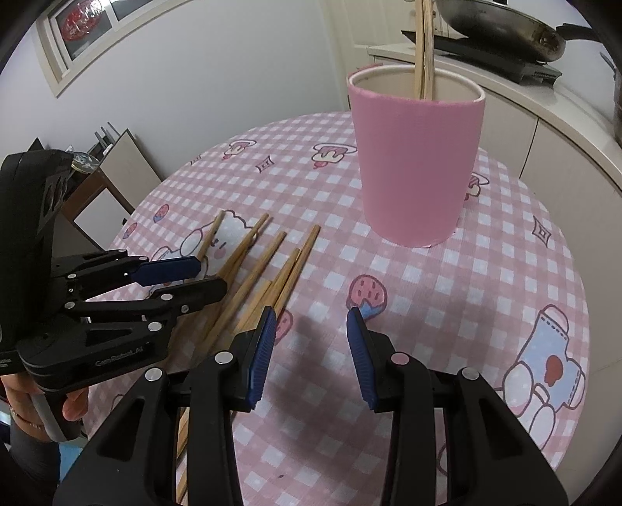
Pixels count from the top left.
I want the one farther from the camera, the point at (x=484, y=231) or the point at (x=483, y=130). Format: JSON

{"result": "point at (x=483, y=130)"}

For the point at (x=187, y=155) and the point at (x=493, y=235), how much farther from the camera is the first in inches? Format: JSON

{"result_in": 45.9}

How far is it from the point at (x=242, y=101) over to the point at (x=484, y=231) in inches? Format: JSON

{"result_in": 59.6}

